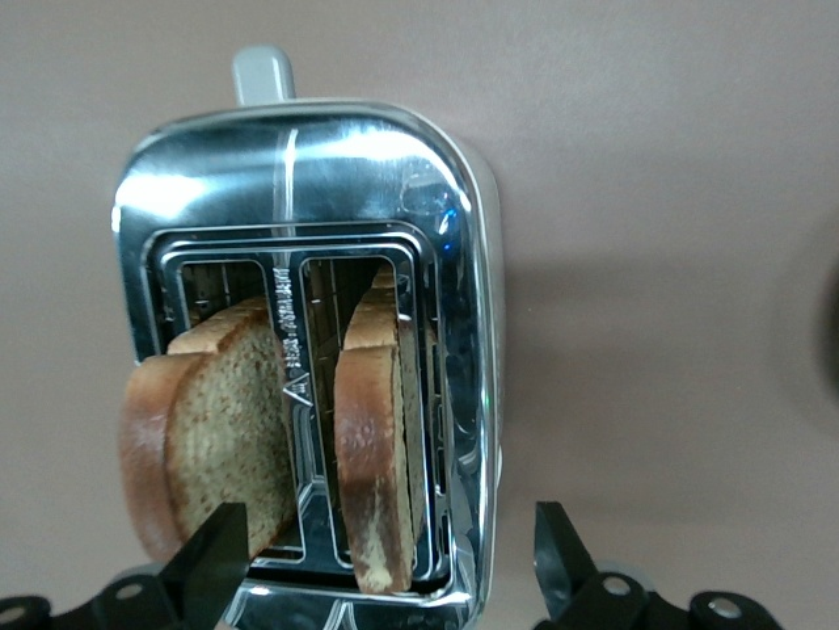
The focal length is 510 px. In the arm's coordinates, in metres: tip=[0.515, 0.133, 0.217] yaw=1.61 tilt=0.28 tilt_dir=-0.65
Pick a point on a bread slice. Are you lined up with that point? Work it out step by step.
Bread slice: at (205, 416)
Going straight down, the gripper lands at: (393, 508)
Offset right in the picture ≈ -0.075 m
Offset up in the picture ≈ 0.019 m
Picture right, in the arm's axes = (cos(yaw), sin(yaw)) = (cos(1.61), sin(1.61)) = (-0.039, 0.999)
Picture up, in the arm's axes = (-sin(yaw), cos(yaw)) = (-0.999, -0.039)
Move = offset right × picture right + offset up × picture up = -0.075 × (-0.039, 0.999) + 0.019 × (-0.999, -0.039) = (-0.016, -0.076) m
New position = tip + move = (0.515, 0.133) + (-0.016, -0.076) = (0.499, 0.057) m
Distance to move = √((-0.016)² + (-0.076)²) = 0.078 m
Lined up (within 0.02 m)? 0.078 ≥ 0.02, so no
